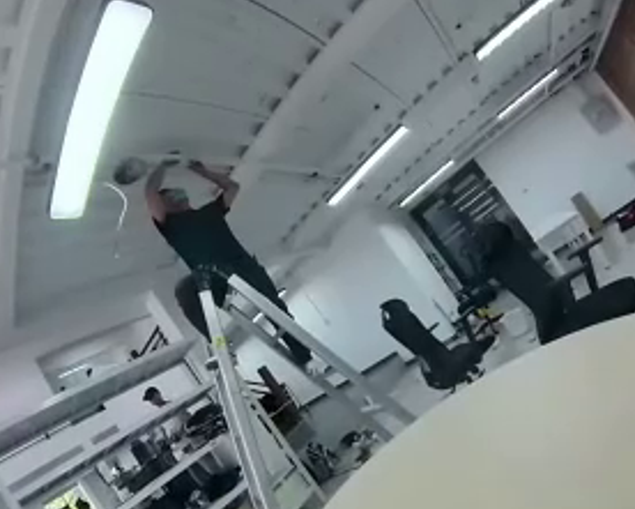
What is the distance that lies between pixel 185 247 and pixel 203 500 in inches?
64.43

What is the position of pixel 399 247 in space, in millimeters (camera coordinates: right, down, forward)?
(1089, -112, 4758)

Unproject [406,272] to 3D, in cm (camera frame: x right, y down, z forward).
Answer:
(116.0, 21.5, 460.7)

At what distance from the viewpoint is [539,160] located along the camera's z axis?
4947 mm

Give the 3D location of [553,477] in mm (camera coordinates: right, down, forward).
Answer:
(323, 269, 350)

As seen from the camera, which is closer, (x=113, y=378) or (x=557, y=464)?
(x=557, y=464)

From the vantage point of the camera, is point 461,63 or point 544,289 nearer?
point 544,289

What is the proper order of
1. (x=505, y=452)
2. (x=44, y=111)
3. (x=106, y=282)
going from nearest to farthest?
(x=505, y=452)
(x=44, y=111)
(x=106, y=282)

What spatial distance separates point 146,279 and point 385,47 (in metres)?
2.828

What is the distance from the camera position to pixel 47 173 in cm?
166.9

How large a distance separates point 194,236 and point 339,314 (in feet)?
10.532

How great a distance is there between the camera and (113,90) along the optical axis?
4.217ft

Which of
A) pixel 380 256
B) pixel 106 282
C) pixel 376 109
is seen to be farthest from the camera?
pixel 380 256

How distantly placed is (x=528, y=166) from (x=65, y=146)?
5.595 metres

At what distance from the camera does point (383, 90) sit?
3341 mm

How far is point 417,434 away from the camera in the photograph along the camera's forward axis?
78.7 cm

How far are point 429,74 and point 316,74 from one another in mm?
1656

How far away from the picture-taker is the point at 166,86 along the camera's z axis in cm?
186.3

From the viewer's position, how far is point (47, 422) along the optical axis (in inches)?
65.87

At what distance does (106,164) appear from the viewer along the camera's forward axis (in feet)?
6.424

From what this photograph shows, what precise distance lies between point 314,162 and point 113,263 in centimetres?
215.0

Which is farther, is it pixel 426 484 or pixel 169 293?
pixel 169 293

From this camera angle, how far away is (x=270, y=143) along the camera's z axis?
2.791m
